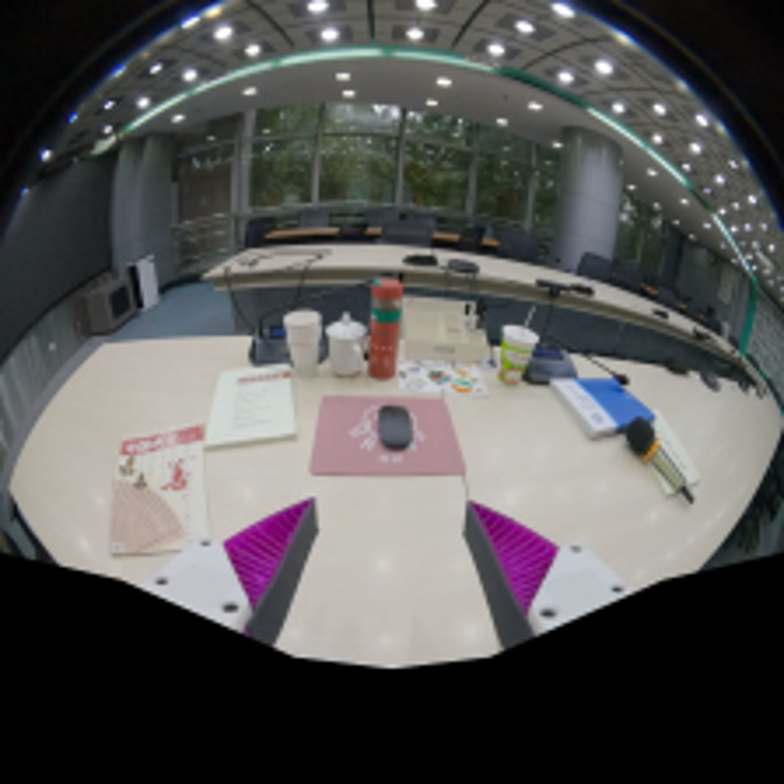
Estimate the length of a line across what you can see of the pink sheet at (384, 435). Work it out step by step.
Physical size ≈ 25.3 cm
Opposite edges: (316, 435), (453, 435)
Size in the image = 453 - 316 = 137 px
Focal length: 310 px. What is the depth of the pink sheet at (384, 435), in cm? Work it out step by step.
Distance from the camera = focal length × physical size / size in the image = 310 × 25.3 / 137 = 57.2 cm
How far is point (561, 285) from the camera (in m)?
1.718
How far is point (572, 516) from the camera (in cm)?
41.4
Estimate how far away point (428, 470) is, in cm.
49.3
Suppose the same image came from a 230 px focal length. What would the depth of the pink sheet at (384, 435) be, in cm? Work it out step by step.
Distance from the camera = focal length × physical size / size in the image = 230 × 25.3 / 137 = 42.5 cm
